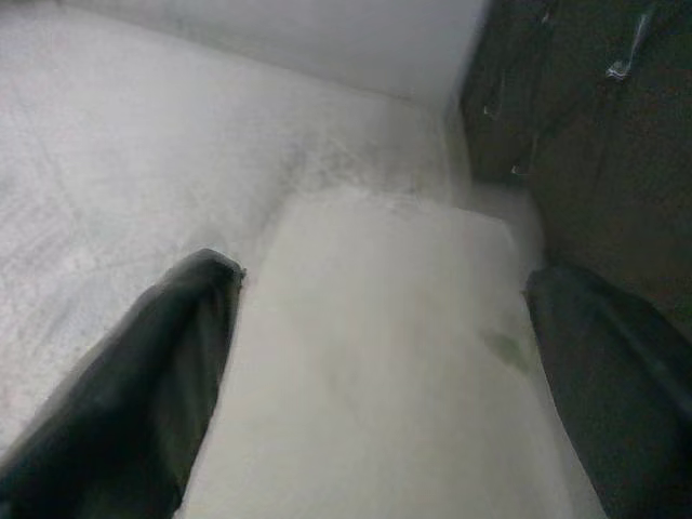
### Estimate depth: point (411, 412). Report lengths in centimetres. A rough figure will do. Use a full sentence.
Measured from the camera, point (411, 412) is 30 cm away.

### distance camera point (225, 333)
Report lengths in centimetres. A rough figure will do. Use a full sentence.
Point (225, 333) is at a depth of 9 cm.

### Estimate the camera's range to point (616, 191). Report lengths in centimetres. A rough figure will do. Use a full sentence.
From the lens, point (616, 191) is about 36 cm away.

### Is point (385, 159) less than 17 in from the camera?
no

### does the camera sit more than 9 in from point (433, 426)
yes

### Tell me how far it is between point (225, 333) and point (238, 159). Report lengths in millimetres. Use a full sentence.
The distance of point (225, 333) from point (238, 159) is about 735 mm.

